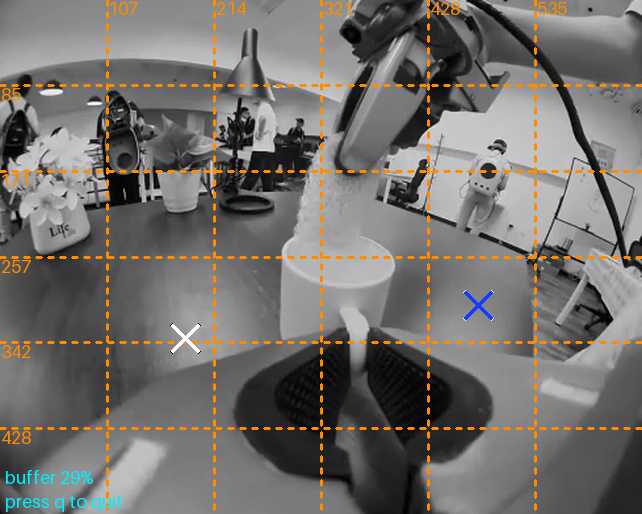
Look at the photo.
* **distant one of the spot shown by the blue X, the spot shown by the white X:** The spot shown by the blue X
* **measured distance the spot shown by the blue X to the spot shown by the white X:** 0.4 m
